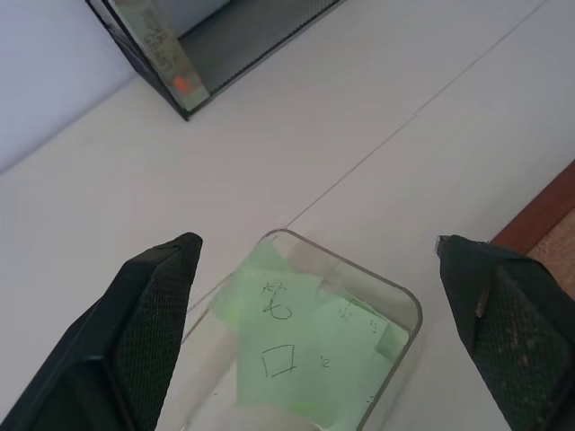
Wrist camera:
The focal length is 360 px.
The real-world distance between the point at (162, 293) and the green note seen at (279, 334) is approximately 15.0 centimetres.
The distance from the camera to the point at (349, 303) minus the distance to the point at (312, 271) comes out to -4.1 centimetres.
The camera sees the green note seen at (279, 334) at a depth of 21.2 centimetres.
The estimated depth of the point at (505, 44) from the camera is 30.7 centimetres.
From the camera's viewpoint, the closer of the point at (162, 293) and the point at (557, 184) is the point at (162, 293).
